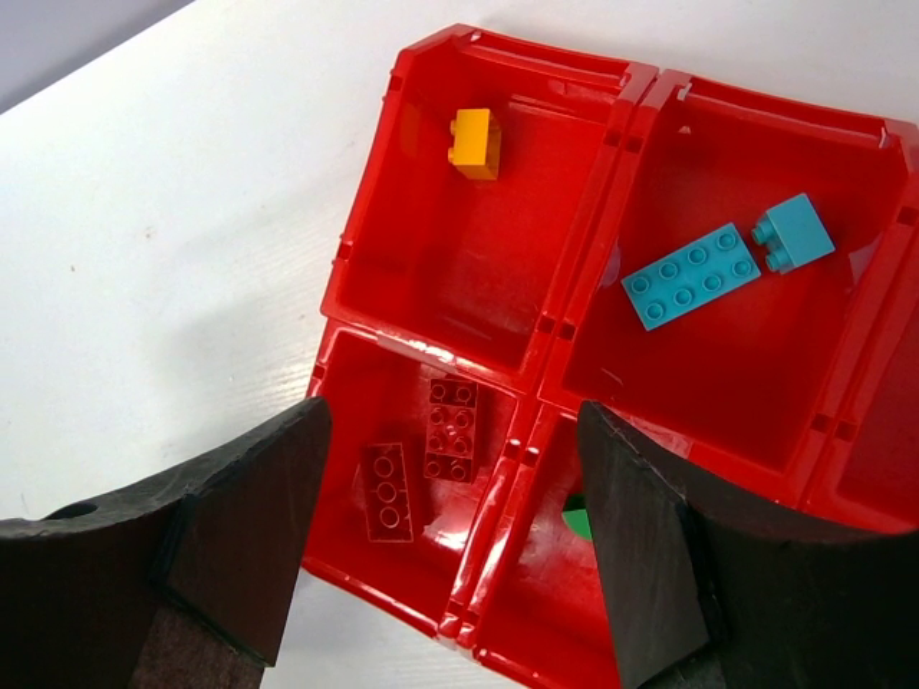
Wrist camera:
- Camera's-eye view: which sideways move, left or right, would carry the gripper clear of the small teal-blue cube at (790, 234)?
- left
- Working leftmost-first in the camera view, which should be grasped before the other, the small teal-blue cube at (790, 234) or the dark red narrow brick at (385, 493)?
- the dark red narrow brick
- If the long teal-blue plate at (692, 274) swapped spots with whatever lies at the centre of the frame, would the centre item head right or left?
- right
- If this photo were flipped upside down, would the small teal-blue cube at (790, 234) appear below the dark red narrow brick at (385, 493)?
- yes
